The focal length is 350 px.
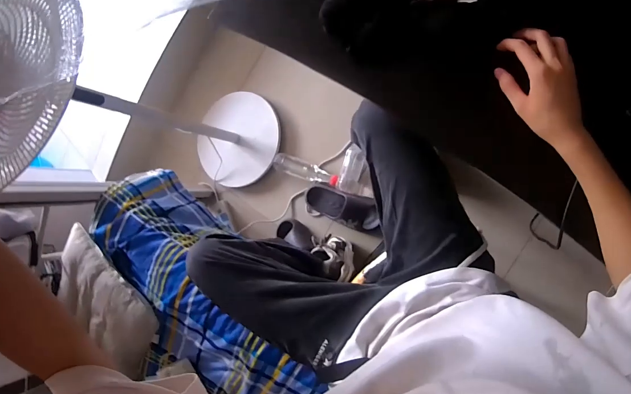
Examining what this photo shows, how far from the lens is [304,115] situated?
119.4 cm

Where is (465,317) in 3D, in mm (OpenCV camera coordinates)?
(217, 176, 455)

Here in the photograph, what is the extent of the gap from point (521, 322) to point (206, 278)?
56.3 cm

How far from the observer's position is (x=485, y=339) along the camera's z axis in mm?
395

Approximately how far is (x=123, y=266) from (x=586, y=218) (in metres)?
0.994

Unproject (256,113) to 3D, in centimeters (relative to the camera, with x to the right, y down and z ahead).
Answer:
(-21.8, -31.0, 126.3)

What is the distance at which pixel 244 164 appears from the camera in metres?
1.261

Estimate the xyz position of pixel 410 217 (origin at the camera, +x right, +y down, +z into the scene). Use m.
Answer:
(0.162, 0.035, 0.583)

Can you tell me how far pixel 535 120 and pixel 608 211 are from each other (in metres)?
0.140

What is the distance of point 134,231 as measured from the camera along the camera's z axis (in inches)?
32.22

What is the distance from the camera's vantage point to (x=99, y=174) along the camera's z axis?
1.373m

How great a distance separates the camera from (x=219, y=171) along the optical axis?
128.4 centimetres

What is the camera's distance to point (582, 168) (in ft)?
1.028

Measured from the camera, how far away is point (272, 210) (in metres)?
1.265

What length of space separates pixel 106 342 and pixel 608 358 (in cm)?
107.4

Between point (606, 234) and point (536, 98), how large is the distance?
0.183 m

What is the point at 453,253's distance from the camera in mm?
536
